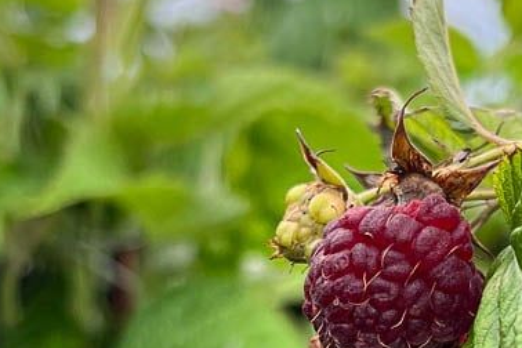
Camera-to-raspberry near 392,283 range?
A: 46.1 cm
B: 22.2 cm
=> B
